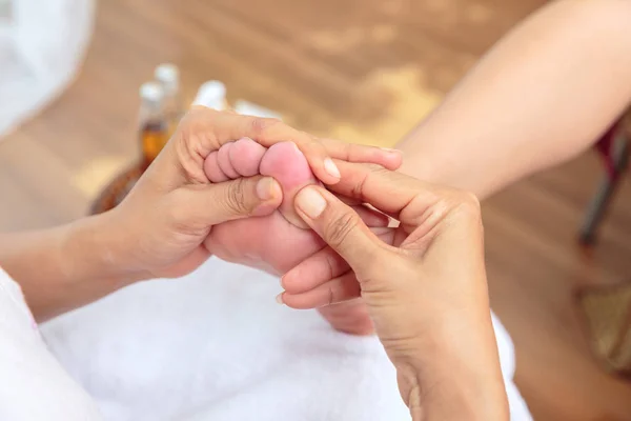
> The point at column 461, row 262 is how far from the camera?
Approximately 54.5cm
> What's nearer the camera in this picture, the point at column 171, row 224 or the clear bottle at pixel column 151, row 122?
The point at column 171, row 224
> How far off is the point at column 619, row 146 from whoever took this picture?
Approximately 103.0cm
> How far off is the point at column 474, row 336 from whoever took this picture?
Approximately 53.4cm
